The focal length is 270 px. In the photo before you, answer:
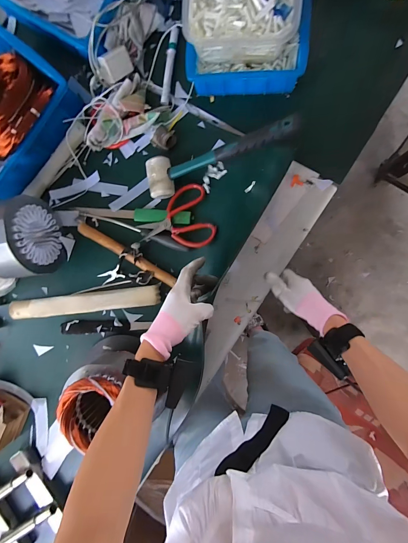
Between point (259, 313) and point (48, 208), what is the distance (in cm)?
93.9

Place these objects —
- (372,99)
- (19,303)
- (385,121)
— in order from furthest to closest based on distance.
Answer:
1. (385,121)
2. (19,303)
3. (372,99)

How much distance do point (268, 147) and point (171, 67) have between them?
0.931ft

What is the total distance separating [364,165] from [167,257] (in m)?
0.96

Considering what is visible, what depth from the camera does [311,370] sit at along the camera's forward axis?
702 millimetres

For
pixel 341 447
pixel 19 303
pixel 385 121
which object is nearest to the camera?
pixel 341 447

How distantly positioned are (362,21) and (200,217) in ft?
1.45

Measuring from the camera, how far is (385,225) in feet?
3.70

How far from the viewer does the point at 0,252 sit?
0.43 m

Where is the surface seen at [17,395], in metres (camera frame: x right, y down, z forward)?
(-0.416, 0.277, 0.594)

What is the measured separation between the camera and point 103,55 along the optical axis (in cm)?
48.1

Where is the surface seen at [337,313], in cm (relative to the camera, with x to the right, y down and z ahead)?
(20.8, 6.6, 42.1)

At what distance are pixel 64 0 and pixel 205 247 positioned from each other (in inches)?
20.06

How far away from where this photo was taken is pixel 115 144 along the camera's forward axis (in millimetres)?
543

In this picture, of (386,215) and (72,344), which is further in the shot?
(386,215)

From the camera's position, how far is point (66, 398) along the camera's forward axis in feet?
1.43

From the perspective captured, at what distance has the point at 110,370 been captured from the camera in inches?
18.29

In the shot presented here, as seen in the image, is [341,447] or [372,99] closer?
[341,447]

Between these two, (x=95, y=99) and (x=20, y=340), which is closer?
(x=95, y=99)

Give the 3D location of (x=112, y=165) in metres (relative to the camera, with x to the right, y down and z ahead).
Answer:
(-0.193, -0.224, 0.559)

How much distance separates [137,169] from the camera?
55.0 cm

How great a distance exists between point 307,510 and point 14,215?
589 millimetres

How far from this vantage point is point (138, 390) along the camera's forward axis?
347 millimetres
